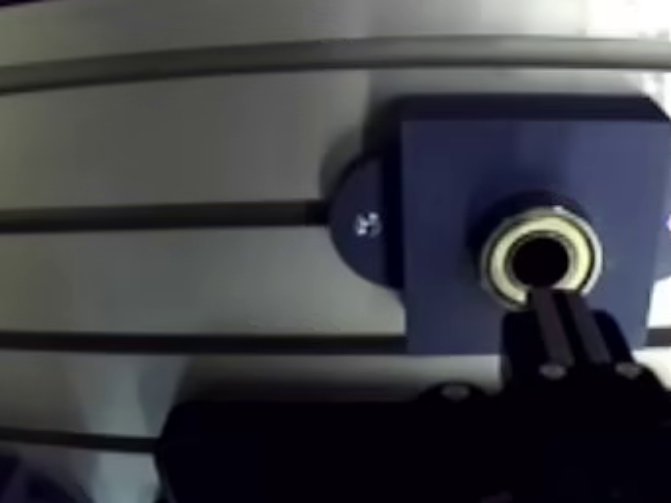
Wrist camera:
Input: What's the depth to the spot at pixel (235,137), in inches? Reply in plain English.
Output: The range from the camera to the spot at pixel (235,137) is 8.9 in.
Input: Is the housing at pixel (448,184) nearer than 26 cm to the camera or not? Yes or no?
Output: Yes
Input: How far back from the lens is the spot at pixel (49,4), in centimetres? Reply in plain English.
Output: Measured from the camera, the spot at pixel (49,4) is 21.0 cm away.
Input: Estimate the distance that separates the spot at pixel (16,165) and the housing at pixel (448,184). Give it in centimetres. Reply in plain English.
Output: The spot at pixel (16,165) and the housing at pixel (448,184) sit about 14.4 cm from each other.
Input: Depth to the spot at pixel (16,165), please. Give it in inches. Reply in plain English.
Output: The spot at pixel (16,165) appears at a camera distance of 9.3 in.
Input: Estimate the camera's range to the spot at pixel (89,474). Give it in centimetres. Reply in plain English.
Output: The range from the camera to the spot at pixel (89,474) is 30.4 cm.
